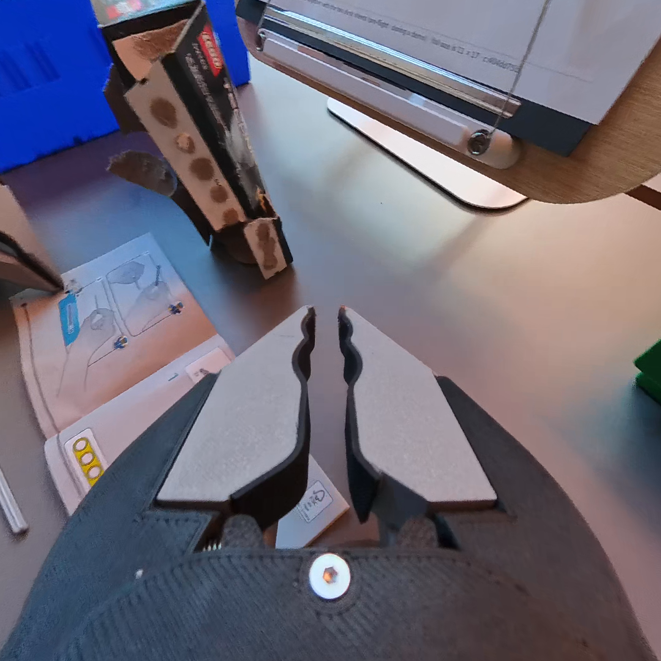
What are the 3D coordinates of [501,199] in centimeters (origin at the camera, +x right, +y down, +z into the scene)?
(12.8, -9.7, 25.9)

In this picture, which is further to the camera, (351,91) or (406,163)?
(406,163)

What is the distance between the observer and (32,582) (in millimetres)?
139

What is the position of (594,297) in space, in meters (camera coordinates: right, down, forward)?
(0.162, -0.019, 0.211)

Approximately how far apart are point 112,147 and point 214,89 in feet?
0.776

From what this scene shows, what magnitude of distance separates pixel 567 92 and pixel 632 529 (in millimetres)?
198

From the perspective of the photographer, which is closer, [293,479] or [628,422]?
[293,479]

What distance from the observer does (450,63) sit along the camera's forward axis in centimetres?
19.4

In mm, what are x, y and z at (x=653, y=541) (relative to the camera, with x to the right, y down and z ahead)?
(135, 89, 140)

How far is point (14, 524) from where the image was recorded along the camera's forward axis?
149 millimetres

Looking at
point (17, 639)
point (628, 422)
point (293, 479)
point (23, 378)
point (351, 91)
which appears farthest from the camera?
point (351, 91)

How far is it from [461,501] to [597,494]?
13.6 centimetres

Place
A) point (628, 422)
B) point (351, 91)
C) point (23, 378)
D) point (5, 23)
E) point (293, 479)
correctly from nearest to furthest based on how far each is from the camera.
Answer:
point (293, 479)
point (628, 422)
point (23, 378)
point (351, 91)
point (5, 23)

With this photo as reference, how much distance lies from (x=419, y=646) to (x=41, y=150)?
43.5 cm

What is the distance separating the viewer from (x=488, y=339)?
0.646ft

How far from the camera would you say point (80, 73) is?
0.294m

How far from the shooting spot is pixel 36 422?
17.9 centimetres

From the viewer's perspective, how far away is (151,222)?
10.45 inches

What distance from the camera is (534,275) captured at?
222mm

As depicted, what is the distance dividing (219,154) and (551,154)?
0.540ft

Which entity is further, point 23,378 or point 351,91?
point 351,91

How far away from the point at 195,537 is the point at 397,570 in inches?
1.33

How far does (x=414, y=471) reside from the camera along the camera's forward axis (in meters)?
0.069
